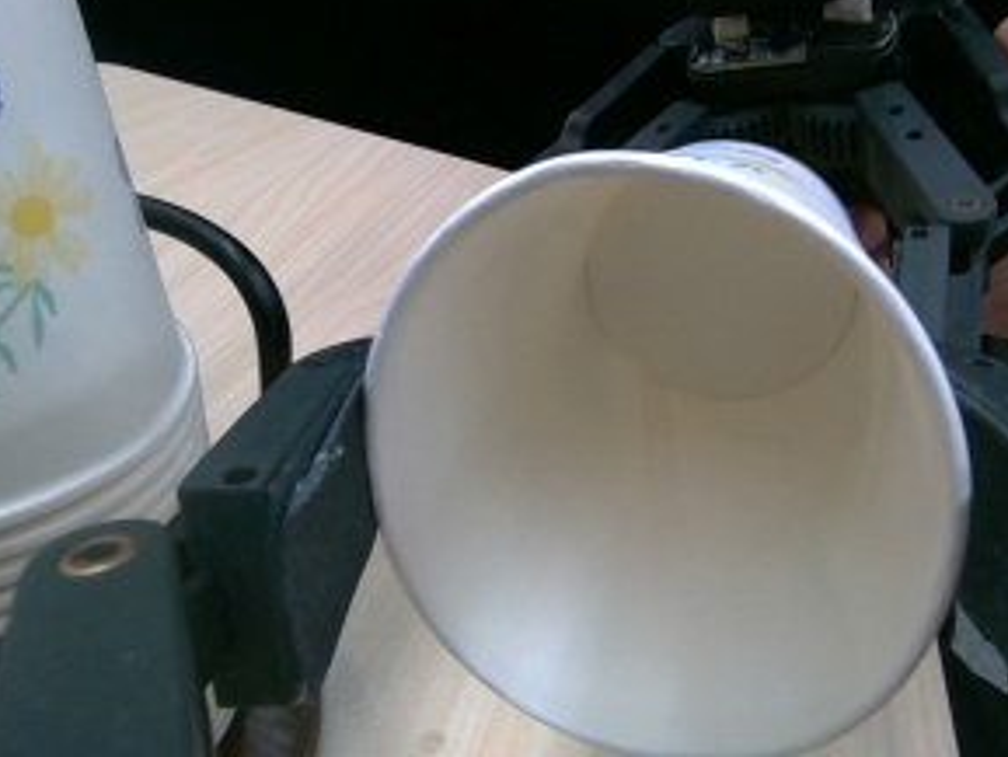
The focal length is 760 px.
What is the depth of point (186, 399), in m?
0.137
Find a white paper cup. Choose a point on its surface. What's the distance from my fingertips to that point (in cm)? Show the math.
Where the fingertips would meet: pixel (626, 388), depth ≈ 11.4 cm
White paper cup: pixel (779, 469), depth ≈ 10.6 cm
Forward = object depth − fingertip depth = 10.6 − 11.4 = -0.8 cm
Right of the fingertips ≈ 2.1 cm
Down from the fingertips ≈ 1.1 cm
Total distance = √(forward² + right² + down²) = √((-0.8)² + 2.1² + 1.1²) = 2.5 cm
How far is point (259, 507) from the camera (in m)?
0.066
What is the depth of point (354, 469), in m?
0.081
